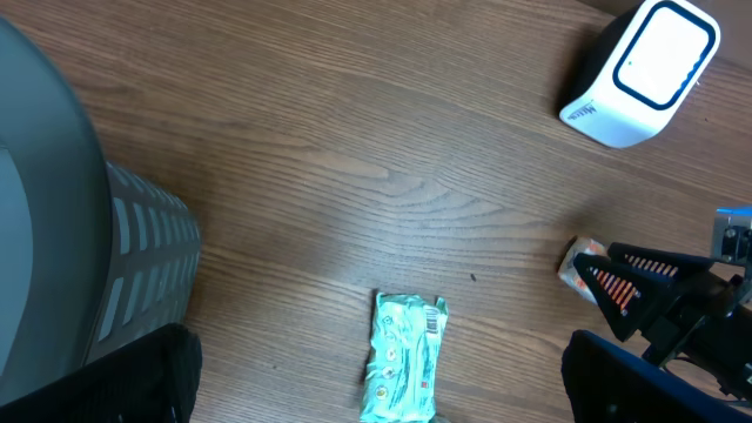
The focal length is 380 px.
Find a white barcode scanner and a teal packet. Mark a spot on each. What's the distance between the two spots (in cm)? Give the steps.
White barcode scanner: pixel (656, 46), depth ≈ 35.7 cm
Teal packet: pixel (408, 319), depth ≈ 37.1 cm
Gap in the image plane ≈ 35.0 cm
Depth gap = 37.1 − 35.7 = 1.4 cm
Distance = √(gap in the image plane² + depth gap²) = √(35.0² + 1.4²) = 35.0 cm
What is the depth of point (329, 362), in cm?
38.2
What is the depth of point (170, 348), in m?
0.086
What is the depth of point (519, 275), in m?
0.416
